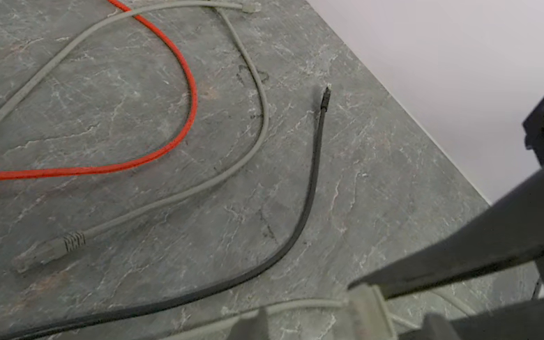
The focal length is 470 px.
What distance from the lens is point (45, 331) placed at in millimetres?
328

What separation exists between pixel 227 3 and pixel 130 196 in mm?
304

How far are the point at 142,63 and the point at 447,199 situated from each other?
414 millimetres

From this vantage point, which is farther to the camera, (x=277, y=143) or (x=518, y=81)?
(x=518, y=81)

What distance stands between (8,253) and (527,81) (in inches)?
25.76

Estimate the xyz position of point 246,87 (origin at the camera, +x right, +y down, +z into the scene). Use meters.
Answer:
(-0.028, -0.095, 0.564)

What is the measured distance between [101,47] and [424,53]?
49.9 centimetres

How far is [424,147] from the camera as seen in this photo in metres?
0.673

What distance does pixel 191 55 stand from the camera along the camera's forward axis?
0.550m

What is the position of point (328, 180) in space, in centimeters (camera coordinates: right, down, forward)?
(6.7, 0.8, 53.9)

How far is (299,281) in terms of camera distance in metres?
0.444

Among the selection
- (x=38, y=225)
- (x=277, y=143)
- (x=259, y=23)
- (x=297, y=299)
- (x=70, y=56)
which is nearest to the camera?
(x=38, y=225)

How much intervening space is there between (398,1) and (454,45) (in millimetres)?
118

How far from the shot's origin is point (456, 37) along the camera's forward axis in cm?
70.0

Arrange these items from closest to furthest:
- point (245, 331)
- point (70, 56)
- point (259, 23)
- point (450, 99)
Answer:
point (245, 331) < point (70, 56) < point (259, 23) < point (450, 99)

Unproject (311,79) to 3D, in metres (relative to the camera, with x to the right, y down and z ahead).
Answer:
(0.056, -0.119, 0.638)

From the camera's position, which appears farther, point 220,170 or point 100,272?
point 220,170

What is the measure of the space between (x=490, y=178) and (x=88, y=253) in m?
0.604

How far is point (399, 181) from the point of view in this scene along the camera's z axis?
1.962 feet

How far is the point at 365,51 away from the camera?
81.0cm

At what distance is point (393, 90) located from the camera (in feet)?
2.617

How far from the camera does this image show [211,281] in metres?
0.407

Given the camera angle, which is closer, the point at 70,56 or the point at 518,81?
the point at 70,56
